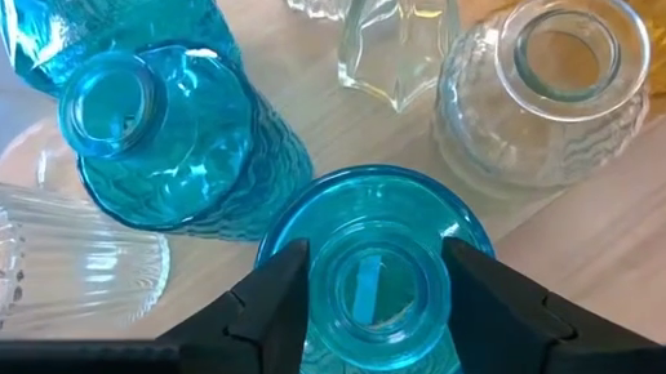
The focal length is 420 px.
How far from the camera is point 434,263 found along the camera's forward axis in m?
0.102

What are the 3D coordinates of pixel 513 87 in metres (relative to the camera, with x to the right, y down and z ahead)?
(0.047, -0.026, 0.108)

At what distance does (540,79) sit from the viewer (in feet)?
0.347

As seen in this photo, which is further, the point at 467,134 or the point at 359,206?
the point at 467,134

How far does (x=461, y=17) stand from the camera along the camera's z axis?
7.86 inches

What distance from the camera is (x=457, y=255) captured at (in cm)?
9.3

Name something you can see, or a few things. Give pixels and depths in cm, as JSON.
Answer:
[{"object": "teal vase", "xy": [372, 319], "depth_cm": 10.2}]

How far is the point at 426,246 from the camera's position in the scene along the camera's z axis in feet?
0.340

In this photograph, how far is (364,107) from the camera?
0.203 metres

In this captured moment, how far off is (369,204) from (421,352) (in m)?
0.038

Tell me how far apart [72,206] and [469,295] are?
14.9 centimetres

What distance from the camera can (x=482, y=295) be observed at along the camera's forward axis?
8.0 cm

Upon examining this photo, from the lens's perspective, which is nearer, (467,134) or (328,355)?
(328,355)

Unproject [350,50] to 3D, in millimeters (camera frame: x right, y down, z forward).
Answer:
(8, -66, 202)

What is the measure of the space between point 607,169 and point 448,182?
100 millimetres

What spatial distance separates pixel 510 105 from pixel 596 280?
15.3 cm

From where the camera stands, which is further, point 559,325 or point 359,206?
point 359,206

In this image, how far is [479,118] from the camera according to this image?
12.3 cm
